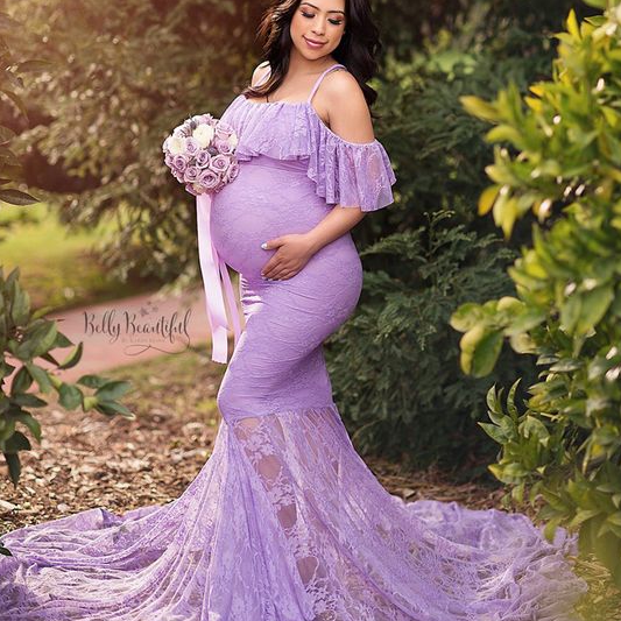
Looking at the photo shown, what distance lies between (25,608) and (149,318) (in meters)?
4.72

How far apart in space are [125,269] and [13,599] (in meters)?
3.42

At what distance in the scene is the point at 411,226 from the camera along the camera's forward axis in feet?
20.5

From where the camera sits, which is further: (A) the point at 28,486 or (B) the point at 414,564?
(A) the point at 28,486

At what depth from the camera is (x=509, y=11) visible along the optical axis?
22.4 feet

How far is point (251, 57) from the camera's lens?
6693 mm

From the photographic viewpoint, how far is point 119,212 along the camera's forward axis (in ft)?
23.4

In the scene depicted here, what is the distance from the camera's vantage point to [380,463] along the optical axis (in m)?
5.72

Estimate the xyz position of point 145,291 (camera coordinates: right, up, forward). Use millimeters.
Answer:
(-1366, 154, 9851)

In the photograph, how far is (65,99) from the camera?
21.8 ft

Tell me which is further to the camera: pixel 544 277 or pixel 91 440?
pixel 91 440

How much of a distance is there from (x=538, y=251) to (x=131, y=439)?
13.2 ft

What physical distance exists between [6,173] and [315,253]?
102cm

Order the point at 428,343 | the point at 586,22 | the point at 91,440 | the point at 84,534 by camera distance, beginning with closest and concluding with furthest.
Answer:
the point at 586,22 < the point at 84,534 < the point at 428,343 < the point at 91,440

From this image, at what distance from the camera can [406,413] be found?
5.39 meters

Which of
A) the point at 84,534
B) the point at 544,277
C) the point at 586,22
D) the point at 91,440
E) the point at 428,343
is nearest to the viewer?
the point at 544,277

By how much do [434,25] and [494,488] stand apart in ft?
10.0

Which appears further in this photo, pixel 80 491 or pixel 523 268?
pixel 80 491

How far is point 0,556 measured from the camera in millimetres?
4130

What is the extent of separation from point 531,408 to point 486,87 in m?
2.92

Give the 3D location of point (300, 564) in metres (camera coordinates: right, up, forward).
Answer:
(-0.03, -0.79, 3.70)

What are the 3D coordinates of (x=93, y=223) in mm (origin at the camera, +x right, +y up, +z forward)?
(-1290, 520, 7097)

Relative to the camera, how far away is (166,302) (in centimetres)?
916
